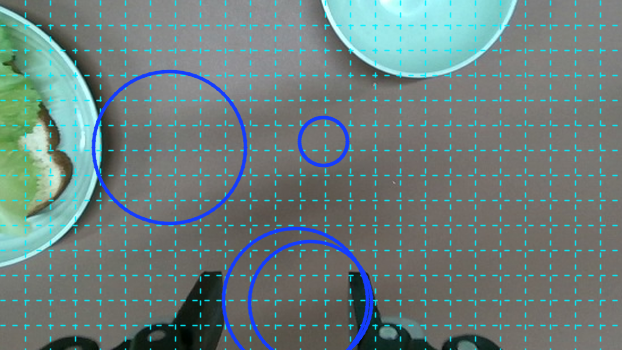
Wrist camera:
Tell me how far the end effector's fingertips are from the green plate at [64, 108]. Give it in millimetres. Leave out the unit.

255

